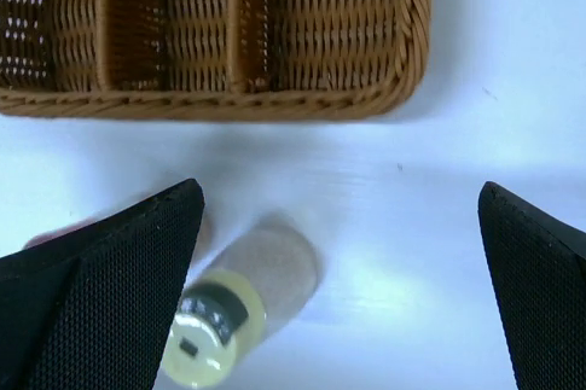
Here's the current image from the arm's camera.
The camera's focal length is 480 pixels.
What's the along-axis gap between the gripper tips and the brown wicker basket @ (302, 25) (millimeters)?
166 millimeters
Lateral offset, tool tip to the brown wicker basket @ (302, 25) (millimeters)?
30 millimeters left
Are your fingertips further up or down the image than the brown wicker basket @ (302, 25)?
down
